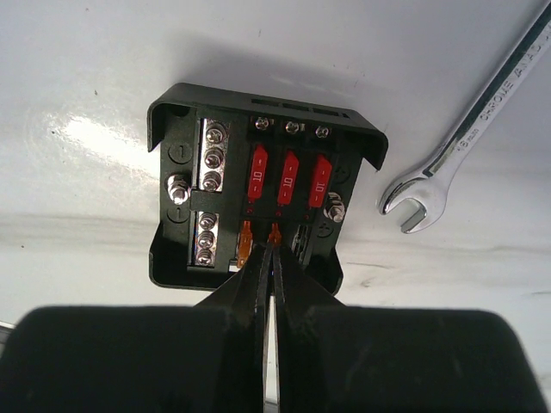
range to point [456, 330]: 32 mm
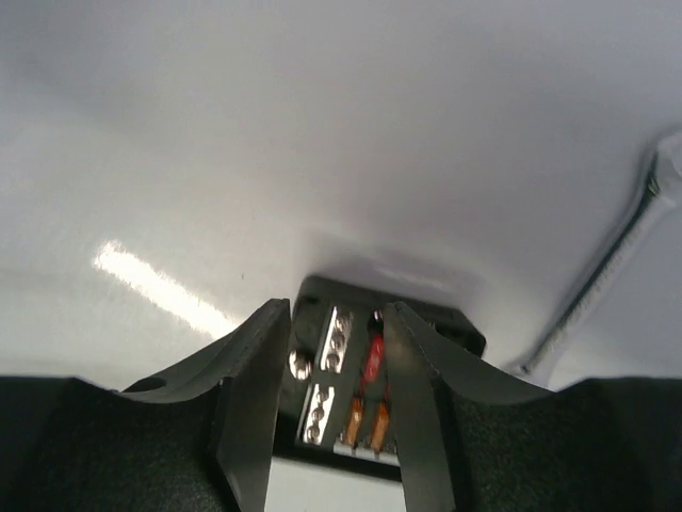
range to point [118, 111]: 195 mm
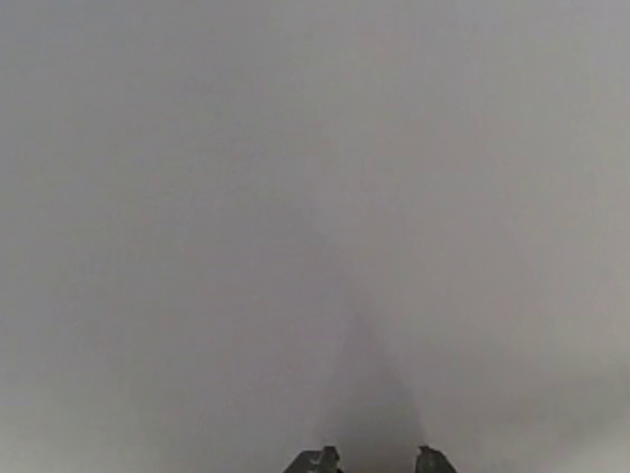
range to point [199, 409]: 148 mm
